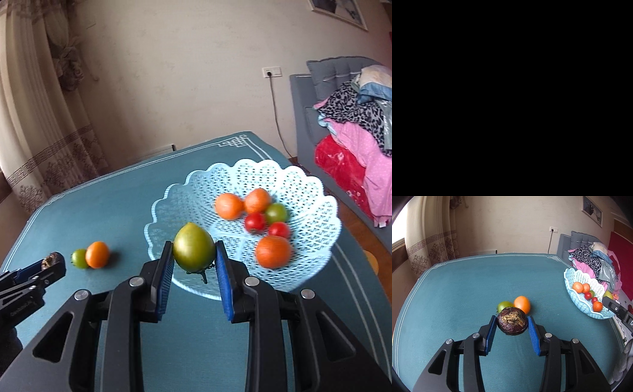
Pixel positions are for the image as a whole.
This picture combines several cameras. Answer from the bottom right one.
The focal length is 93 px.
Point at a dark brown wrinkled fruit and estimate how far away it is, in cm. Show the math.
Position in the image: (512, 323)
Endpoints: (497, 321), (527, 321)
Apparent span = 527 - 497 = 30 px
Actual span ≈ 3.8 cm
Distance from the camera = focal length × actual span / apparent span = 93 × 3.8 / 30 = 11.8 cm
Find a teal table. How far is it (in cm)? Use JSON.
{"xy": [452, 289], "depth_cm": 24.4}
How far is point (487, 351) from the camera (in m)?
0.067
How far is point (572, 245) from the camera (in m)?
1.231
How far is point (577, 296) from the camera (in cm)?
16.8
